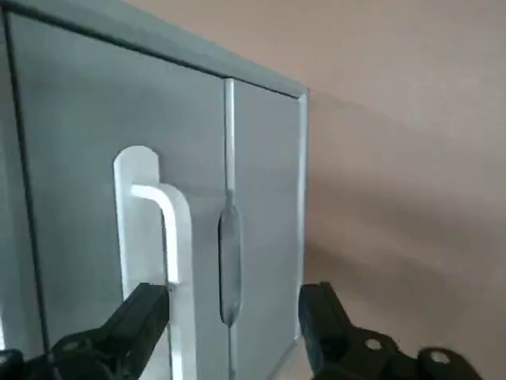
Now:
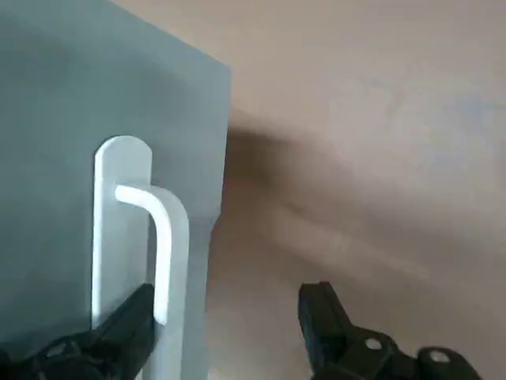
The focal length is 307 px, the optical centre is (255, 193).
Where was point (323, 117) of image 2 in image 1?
[488, 109]
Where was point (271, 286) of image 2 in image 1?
[420, 304]
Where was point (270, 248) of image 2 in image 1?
[417, 262]
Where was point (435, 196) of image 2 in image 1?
out of view
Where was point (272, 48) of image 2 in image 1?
[413, 36]
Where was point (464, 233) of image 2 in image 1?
out of view
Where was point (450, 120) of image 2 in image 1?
out of view
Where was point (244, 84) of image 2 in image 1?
[376, 80]
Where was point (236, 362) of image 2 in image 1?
out of view
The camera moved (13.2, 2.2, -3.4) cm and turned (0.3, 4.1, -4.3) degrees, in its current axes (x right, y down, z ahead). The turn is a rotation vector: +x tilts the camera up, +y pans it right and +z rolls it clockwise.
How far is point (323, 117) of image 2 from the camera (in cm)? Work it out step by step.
In image 1: (488, 109)
Lens distortion: small
With the camera's turn undone = (488, 109) rotated by (-0.3, -4.1, 4.3) degrees = (460, 131)
Shift in x = 460 − 323 = 137 px
Pixels from centre = 460 − 255 = 205 px
Depth = (focal length × move right − pixels from centre × move ahead) ÷ shift = (307 × 13.2 − 205 × (-3.4)) ÷ 137 = (4052.4 − (-697)) ÷ 137 = 4749.4 ÷ 137 = 34.7 cm
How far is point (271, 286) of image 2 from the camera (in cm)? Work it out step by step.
In image 1: (420, 304)
Lens distortion: small
With the camera's turn undone = (420, 304) rotated by (-0.3, -4.1, 4.3) degrees = (385, 313)
Shift in x = 385 − 271 = 114 px
Pixels from centre = 385 − 255 = 130 px
Depth = (focal length × move right − pixels from centre × move ahead) ÷ shift = (307 × 13.2 − 130 × (-3.4)) ÷ 114 = (4052.4 − (-442)) ÷ 114 = 4494.4 ÷ 114 = 39.4 cm
